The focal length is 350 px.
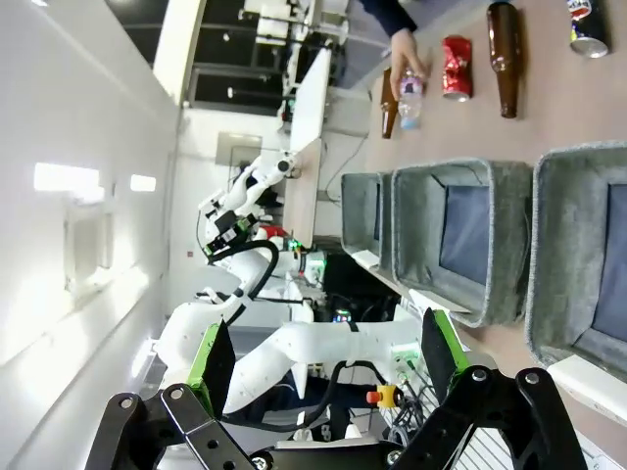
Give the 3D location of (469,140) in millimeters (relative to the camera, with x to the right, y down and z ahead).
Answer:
(286, -185, 597)

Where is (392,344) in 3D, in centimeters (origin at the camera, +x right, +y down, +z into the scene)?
(21.9, 28.6, 95.4)

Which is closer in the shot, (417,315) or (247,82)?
(417,315)

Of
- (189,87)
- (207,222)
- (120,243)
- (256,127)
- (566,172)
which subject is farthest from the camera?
(256,127)

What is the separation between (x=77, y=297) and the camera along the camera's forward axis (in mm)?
2631

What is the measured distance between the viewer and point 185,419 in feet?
0.313

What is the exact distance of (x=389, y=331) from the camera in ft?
3.199

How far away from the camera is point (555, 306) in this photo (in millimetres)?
338

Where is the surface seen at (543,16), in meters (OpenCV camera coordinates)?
(0.343, -0.337, 0.378)

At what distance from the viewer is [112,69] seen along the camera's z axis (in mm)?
2858

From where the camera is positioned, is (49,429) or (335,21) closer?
(49,429)

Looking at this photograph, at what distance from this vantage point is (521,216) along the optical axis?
40.4 centimetres

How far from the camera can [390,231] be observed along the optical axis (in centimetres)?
73.6

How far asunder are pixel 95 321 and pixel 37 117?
2027 mm

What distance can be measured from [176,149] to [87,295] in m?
3.473

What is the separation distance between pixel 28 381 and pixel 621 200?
2.895m

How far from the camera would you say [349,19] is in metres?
4.039

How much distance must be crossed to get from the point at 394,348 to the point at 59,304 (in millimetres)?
2617

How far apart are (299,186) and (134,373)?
3.615 metres

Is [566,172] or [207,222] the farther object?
[207,222]

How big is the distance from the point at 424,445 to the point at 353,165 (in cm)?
206.7

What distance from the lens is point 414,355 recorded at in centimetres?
93.8

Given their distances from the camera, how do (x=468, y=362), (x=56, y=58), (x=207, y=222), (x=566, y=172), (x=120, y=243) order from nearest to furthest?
(x=468, y=362) < (x=566, y=172) < (x=207, y=222) < (x=56, y=58) < (x=120, y=243)
